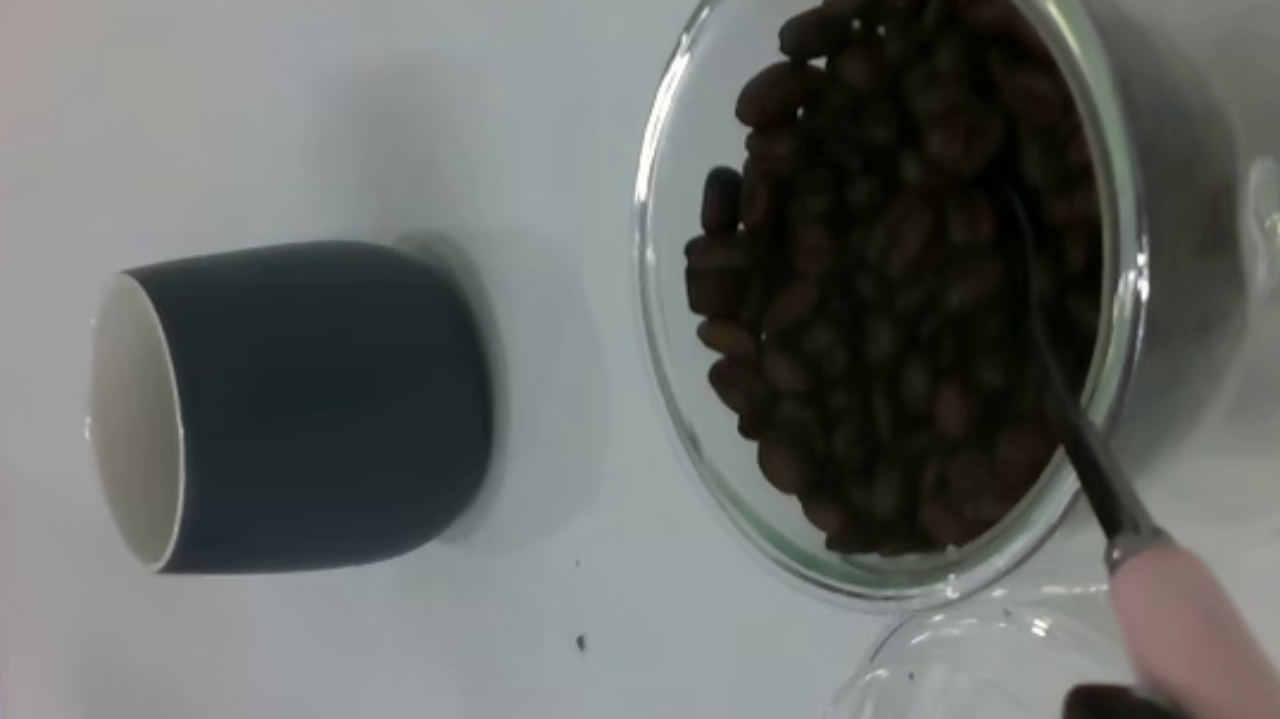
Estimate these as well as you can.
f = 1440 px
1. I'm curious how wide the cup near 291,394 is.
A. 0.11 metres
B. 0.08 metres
A
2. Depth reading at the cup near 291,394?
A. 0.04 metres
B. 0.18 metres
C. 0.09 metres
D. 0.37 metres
D
